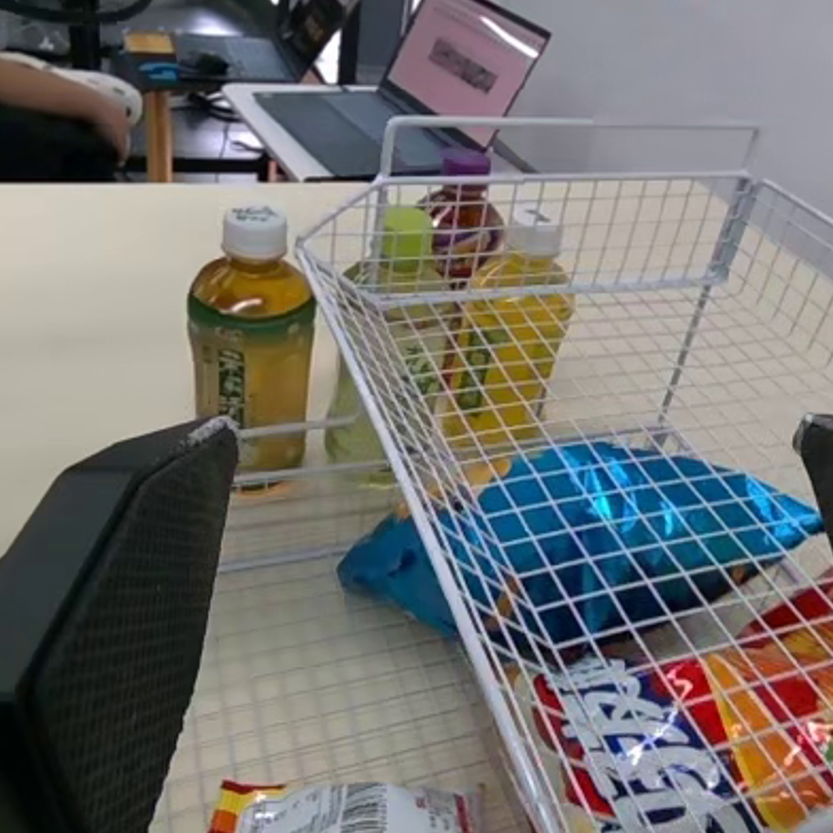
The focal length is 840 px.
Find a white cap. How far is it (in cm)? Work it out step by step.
Location: (256, 228)
Edge pixels: (224, 232), (285, 232)
Size in the image = 285 − 224 = 61 px
True size ≈ 2.7 cm
Depth = focal length × true size / size in the image = 840 × 2.7 / 61 = 37.2 cm
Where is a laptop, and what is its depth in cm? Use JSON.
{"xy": [468, 54], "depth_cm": 120.7}
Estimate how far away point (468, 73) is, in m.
1.203
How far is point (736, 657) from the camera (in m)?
0.274
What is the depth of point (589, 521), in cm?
32.0
